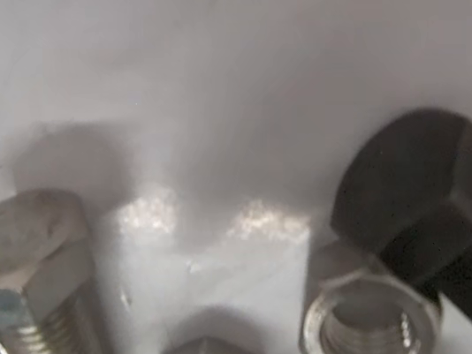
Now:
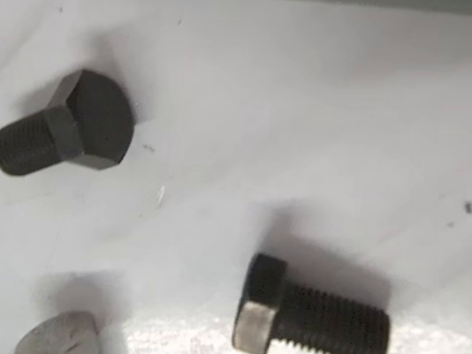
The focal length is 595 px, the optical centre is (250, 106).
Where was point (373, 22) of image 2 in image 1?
out of view
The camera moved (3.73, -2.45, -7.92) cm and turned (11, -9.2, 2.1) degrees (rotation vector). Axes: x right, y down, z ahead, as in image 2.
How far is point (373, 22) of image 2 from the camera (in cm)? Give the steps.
Match in image 1: out of view, so can't triangulate
Depth by eye ≈ 15.2 cm
